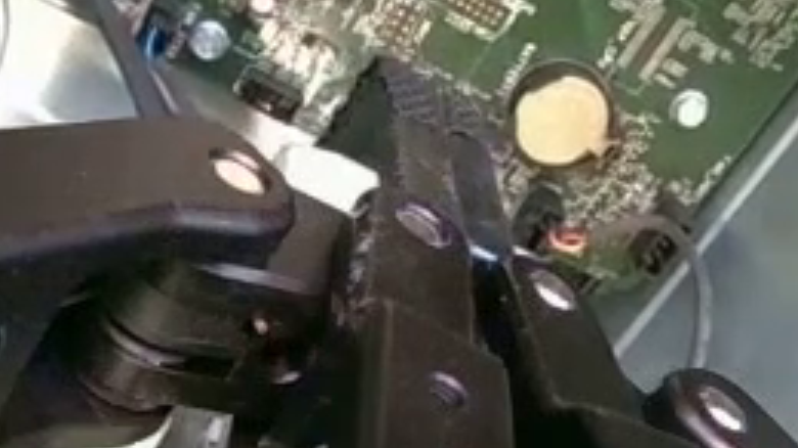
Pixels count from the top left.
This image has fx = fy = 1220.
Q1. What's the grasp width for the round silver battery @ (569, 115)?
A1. 0.9 inches.

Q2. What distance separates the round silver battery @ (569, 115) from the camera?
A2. 9.8 inches.

